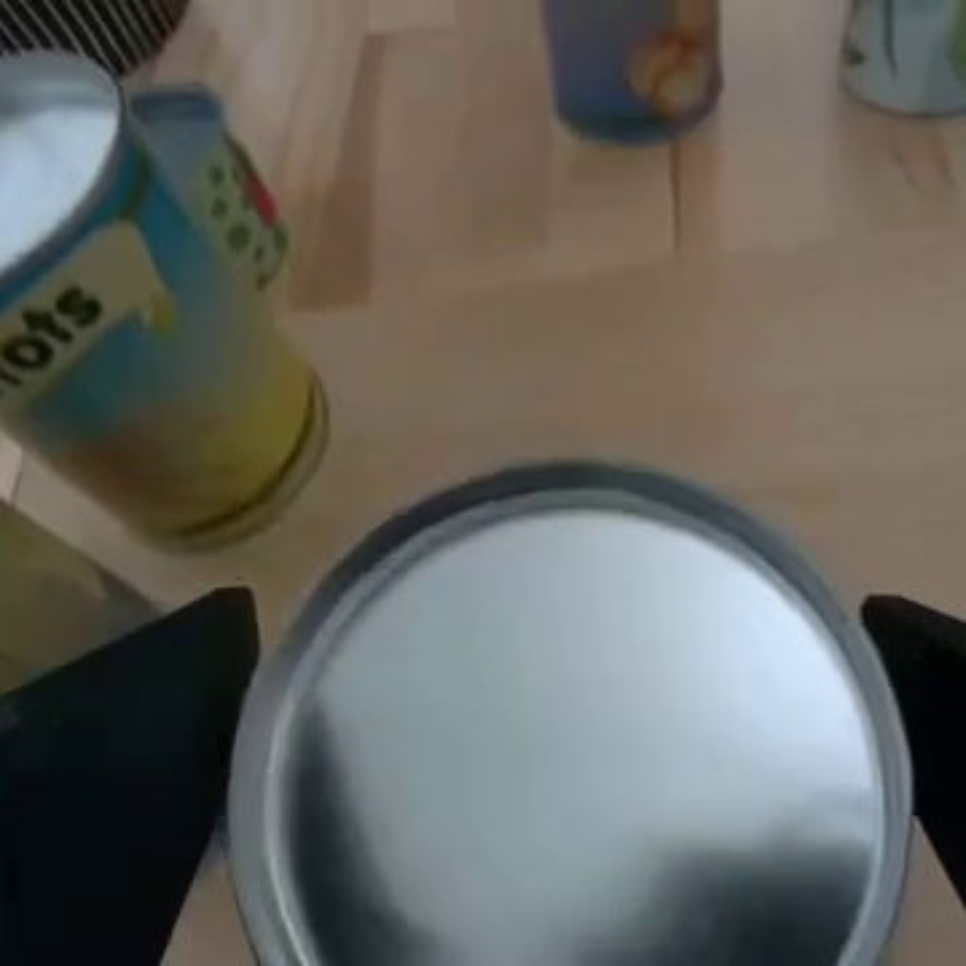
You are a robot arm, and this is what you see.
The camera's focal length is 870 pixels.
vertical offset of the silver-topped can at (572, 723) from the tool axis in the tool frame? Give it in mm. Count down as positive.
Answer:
2
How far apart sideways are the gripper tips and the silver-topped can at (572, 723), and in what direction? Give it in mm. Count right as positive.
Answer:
-2
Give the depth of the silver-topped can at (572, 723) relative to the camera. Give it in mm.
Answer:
96
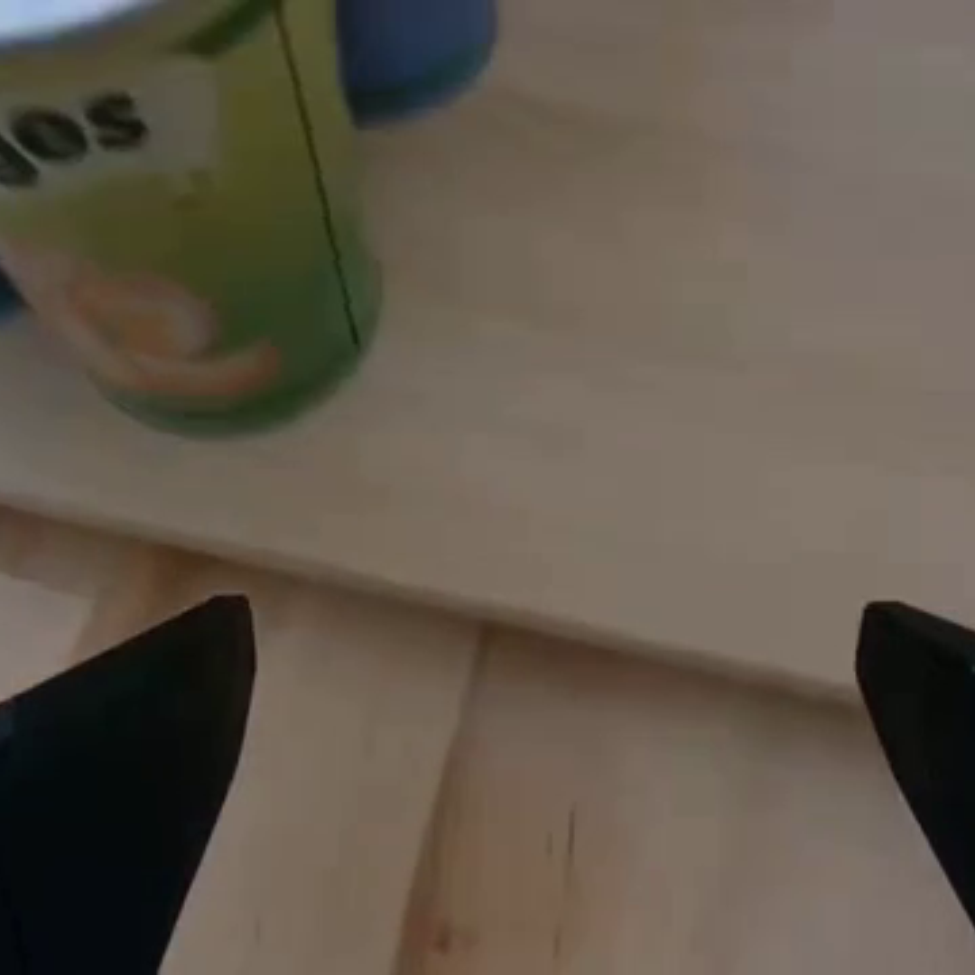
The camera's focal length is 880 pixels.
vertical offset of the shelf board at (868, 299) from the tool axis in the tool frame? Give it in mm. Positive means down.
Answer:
-28
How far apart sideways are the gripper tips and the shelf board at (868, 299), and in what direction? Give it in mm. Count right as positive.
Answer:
79
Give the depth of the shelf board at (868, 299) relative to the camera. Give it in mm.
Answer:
209
